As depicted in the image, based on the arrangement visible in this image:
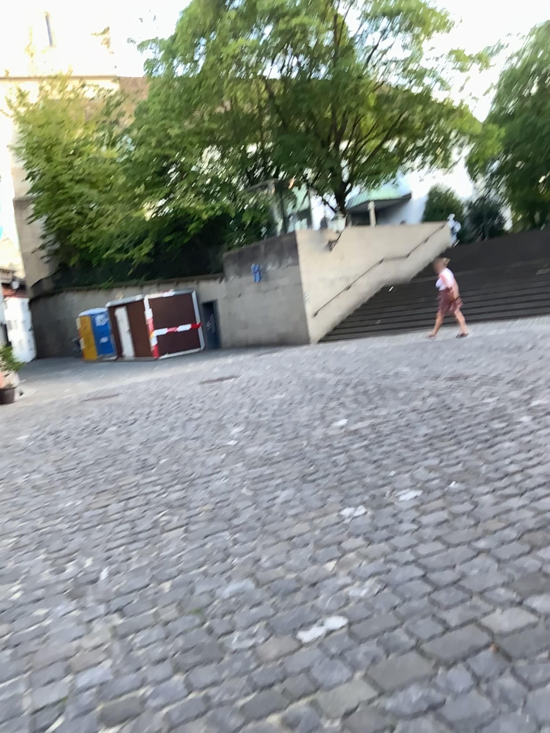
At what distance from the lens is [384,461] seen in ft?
13.9

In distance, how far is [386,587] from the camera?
251 cm

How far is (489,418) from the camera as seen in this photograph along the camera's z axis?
491 centimetres

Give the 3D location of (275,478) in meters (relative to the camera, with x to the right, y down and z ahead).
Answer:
(0.01, 0.84, 4.27)

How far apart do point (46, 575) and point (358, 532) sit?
5.40 ft

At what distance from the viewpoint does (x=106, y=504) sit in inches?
169

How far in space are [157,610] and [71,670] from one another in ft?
1.44

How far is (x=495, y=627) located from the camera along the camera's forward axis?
2119mm

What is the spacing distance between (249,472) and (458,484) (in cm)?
159

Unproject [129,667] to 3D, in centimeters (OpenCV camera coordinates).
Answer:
(-53, 114, 225)

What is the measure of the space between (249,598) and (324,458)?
2034 mm

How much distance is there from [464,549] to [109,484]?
2.99 meters

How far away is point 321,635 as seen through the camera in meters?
2.25

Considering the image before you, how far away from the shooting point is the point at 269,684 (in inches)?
79.4

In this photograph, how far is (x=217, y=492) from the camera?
4.15 metres

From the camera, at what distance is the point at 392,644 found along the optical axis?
212cm

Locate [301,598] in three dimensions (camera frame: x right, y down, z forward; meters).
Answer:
(0.11, 1.00, 2.55)
